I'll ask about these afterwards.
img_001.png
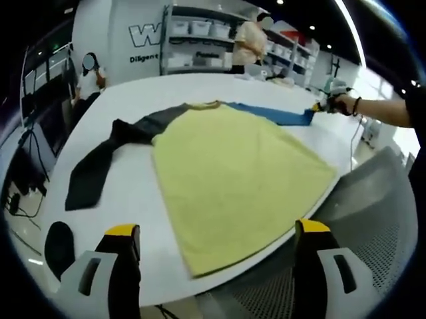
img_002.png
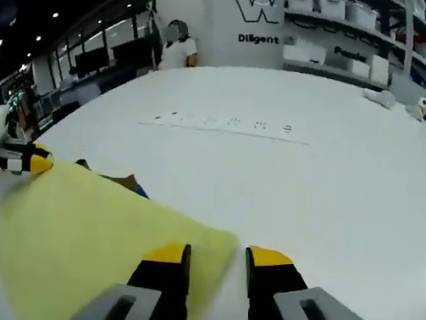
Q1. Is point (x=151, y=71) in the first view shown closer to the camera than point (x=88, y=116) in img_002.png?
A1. no

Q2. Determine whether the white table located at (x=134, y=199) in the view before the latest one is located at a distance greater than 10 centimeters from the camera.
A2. yes

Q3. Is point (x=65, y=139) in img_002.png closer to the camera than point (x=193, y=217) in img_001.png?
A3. no

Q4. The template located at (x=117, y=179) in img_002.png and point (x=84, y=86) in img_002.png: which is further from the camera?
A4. point (x=84, y=86) in img_002.png

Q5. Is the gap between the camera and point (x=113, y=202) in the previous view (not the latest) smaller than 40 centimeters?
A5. yes

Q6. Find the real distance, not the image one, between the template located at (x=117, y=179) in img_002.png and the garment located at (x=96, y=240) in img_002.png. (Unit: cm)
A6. around 8.0 centimeters

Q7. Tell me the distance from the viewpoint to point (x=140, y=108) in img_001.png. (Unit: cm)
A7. around 40.7 centimeters

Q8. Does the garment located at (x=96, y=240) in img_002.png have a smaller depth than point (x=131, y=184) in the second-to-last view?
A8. yes

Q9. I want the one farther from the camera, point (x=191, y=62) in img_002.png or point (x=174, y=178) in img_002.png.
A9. point (x=191, y=62) in img_002.png

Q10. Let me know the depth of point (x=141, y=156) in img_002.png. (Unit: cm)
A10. around 22.6 centimeters

